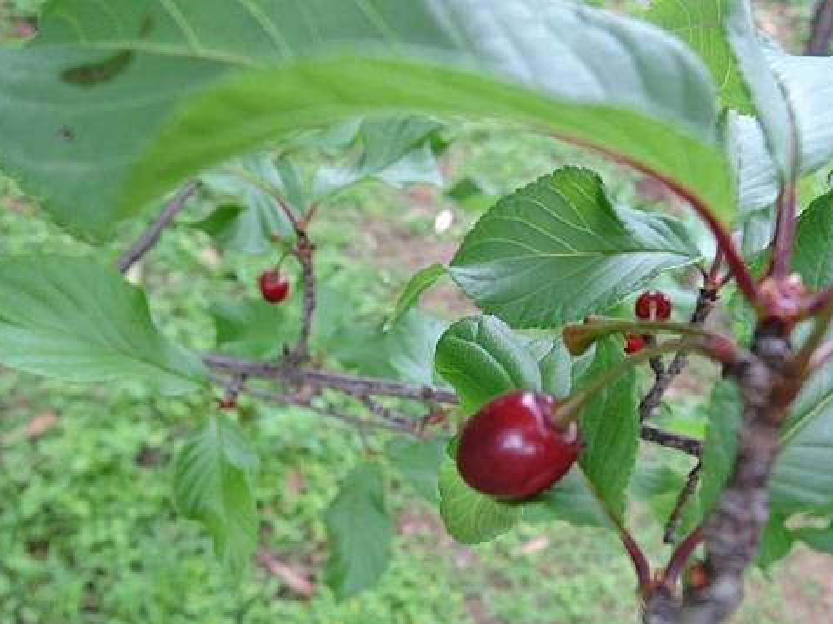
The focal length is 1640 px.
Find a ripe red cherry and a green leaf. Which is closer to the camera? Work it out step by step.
Ripe red cherry: at (515, 447), depth: about 20.2 cm
Green leaf: at (564, 251), depth: about 25.6 cm
Comparison: 20.2 < 25.6
Closer: ripe red cherry
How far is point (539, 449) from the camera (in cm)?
20.3
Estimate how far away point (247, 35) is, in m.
0.18
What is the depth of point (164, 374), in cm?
33.8
